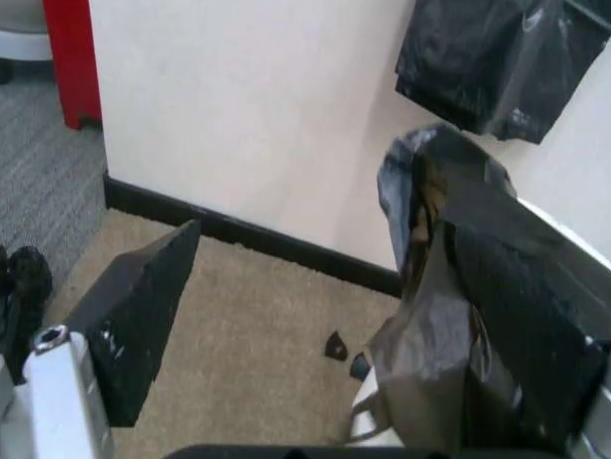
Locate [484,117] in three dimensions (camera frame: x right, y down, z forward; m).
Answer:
(0.221, -0.103, 0.396)

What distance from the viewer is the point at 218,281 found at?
2.039 feet

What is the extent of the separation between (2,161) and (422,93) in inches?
31.06

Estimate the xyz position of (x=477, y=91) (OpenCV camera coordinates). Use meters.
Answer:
(0.206, -0.123, 0.383)

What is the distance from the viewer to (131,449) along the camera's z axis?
42.5cm

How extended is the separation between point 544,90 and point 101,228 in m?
0.758

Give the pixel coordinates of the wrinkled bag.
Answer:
[452, 290]

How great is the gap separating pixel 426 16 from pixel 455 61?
54 mm

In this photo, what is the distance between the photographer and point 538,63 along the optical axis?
0.418 meters

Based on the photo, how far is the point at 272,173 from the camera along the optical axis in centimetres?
59.6

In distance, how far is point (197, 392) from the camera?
1.636 feet

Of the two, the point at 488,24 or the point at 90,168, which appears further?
the point at 90,168

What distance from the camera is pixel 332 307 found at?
0.671m

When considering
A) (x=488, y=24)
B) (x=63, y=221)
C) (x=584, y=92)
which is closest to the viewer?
(x=488, y=24)

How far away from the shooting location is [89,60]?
0.644 metres

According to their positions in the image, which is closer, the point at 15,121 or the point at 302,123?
the point at 302,123

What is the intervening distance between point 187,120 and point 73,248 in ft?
0.895

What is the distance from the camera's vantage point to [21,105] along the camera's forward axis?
0.730 meters
